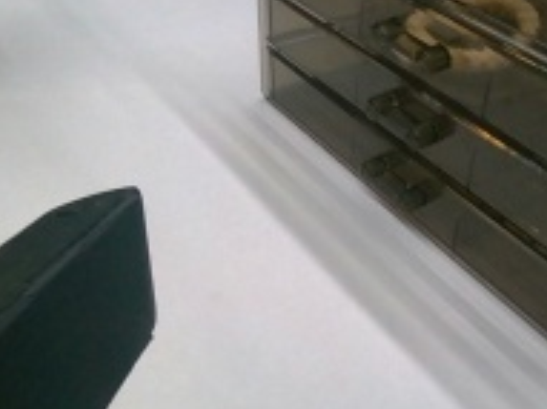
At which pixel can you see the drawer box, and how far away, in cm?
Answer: (534, 98), 19.0 cm
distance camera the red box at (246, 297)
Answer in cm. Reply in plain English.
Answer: This image doesn't seem to have a red box in it.
